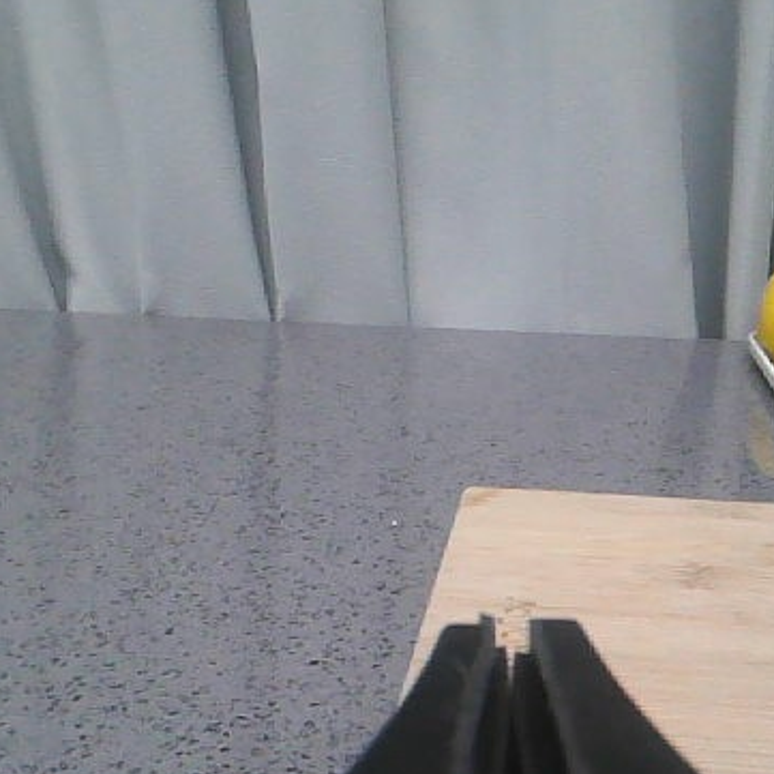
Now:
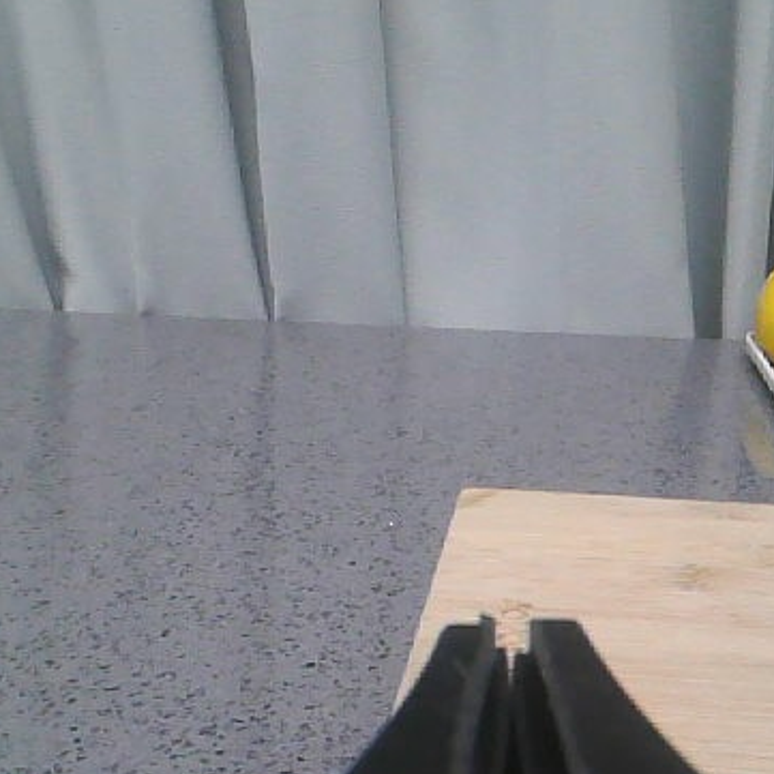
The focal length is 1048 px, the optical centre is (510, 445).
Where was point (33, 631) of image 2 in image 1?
[38, 629]
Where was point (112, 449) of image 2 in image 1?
[116, 448]
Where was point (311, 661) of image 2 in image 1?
[315, 659]
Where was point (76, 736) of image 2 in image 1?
[81, 733]
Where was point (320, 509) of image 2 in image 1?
[323, 508]
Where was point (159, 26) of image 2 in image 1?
[163, 27]
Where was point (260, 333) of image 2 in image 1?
[263, 333]
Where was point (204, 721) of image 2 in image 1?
[209, 718]
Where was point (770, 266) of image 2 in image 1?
[773, 267]
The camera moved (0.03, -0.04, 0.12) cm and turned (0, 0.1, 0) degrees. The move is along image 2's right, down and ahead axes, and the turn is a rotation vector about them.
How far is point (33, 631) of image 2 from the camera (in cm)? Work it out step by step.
In image 1: (38, 629)
Lens distortion: small
Without the rotation = (38, 629) rotated by (0, -0.1, 0) degrees = (36, 629)
Shift in x = 36 - 33 = 3 px, too small to triangulate
Estimated depth ≈ 32.1 cm
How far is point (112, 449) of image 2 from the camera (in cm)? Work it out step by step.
In image 1: (116, 448)
Lens distortion: small
Without the rotation = (116, 448) rotated by (0, -0.1, 0) degrees = (114, 448)
Shift in x = 114 - 112 = 2 px, too small to triangulate
Estimated depth ≈ 47.3 cm
